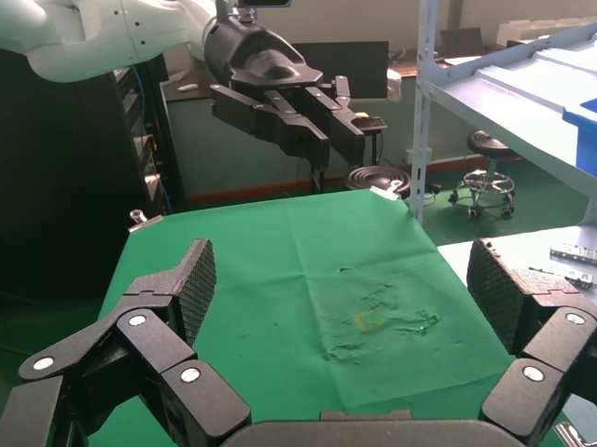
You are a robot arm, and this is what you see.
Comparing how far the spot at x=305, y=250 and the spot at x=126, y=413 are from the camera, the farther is the spot at x=305, y=250.
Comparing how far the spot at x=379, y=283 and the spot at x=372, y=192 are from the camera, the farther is the spot at x=372, y=192.
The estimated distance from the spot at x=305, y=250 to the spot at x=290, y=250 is 2.6 centimeters.
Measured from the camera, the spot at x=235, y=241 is 73.5 centimeters away.
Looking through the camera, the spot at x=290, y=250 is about 70.1 centimeters away.
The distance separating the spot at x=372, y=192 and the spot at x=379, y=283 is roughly 28.5 centimeters.
